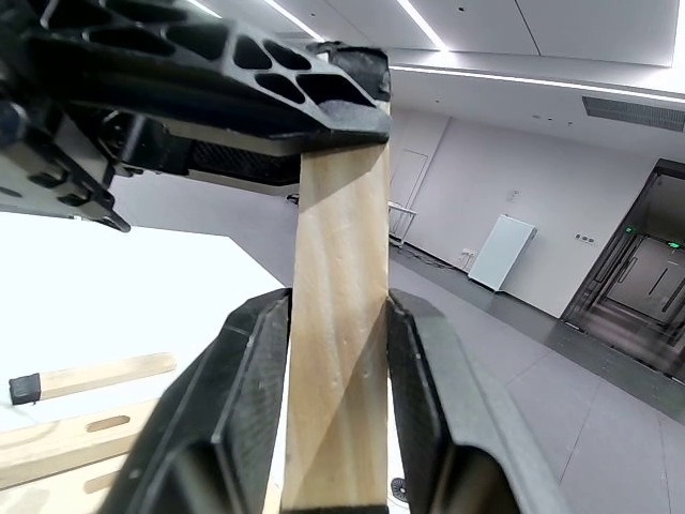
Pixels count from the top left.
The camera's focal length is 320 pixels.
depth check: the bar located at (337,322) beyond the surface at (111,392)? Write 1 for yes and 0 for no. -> 0
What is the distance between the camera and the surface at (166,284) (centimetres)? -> 52.3
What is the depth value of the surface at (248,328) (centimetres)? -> 7.2
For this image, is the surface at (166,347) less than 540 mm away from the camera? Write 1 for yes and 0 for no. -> 1
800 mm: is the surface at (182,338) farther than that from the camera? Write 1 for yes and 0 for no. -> 0
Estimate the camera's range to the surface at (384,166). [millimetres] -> 103
